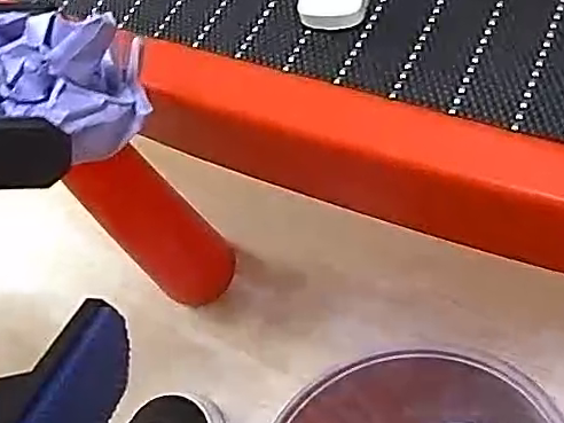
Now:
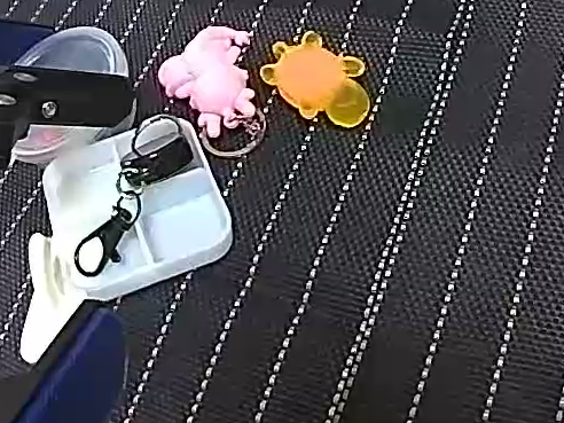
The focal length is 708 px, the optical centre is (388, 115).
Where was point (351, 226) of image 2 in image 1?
out of view
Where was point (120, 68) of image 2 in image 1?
out of view
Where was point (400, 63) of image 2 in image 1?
out of view
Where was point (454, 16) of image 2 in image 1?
out of view
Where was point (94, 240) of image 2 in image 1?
out of view
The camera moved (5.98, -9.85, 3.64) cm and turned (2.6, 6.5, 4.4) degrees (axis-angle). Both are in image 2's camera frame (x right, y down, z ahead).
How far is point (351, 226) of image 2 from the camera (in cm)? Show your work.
In image 1: out of view, so can't triangulate
Depth ≈ 22.3 cm
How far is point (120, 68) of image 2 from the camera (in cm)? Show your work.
In image 1: out of view, so can't triangulate
Depth ≈ 24.6 cm
